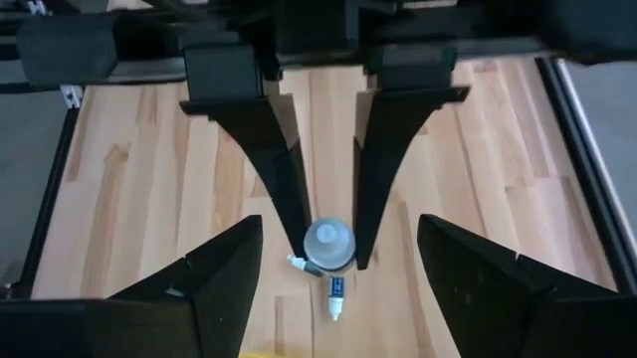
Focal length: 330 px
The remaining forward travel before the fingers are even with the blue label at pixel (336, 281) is 9in.
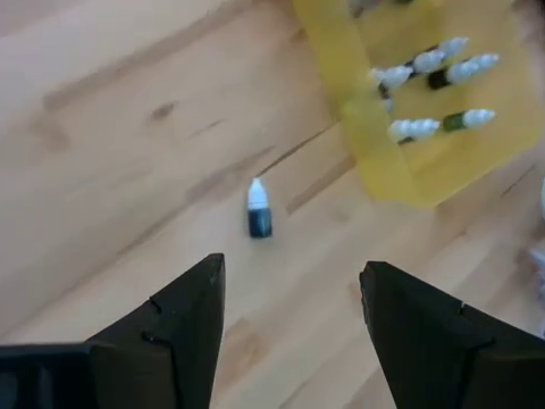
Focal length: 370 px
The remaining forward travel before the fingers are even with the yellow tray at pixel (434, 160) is 11in.
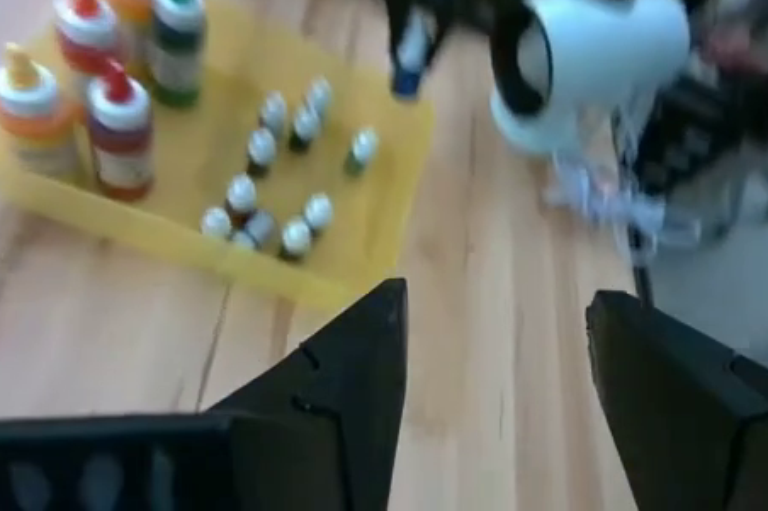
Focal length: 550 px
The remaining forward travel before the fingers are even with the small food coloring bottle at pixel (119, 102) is 8in.
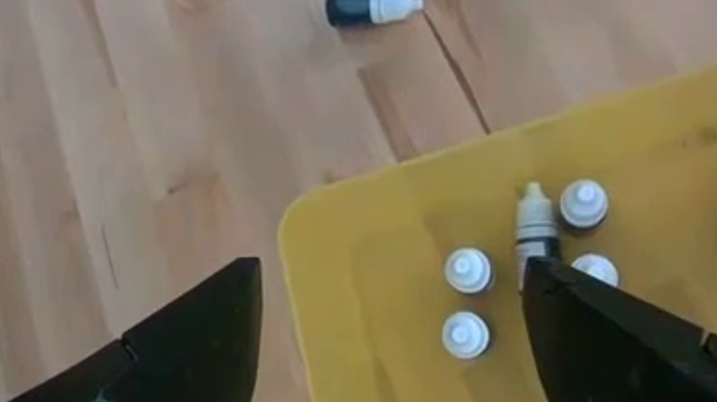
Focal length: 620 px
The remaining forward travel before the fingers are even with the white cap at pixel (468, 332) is 4in.
